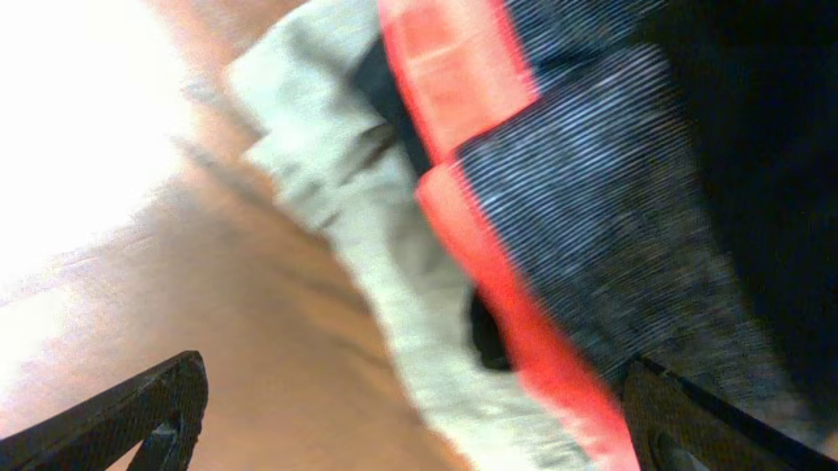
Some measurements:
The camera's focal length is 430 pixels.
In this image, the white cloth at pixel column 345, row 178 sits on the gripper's left.
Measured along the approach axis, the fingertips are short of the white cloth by seven centimetres.
